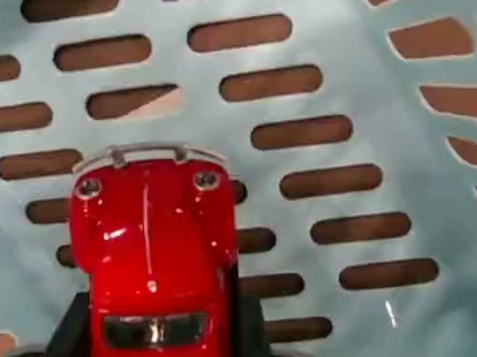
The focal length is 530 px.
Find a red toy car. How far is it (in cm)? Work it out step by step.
Position in the image: (151, 208)
Edges: (91, 307), (231, 303)
Size in the image = sqrt((231 - 91)^2 + (307 - 303)^2) = 140 px
True size ≈ 3.5 cm
Distance from the camera = focal length * true size / size in the image = 530 * 3.5 / 140 = 13.2 cm
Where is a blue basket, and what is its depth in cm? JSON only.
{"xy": [371, 10], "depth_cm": 16.7}
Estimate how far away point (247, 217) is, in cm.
20.4
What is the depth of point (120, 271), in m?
0.13
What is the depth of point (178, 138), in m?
0.20
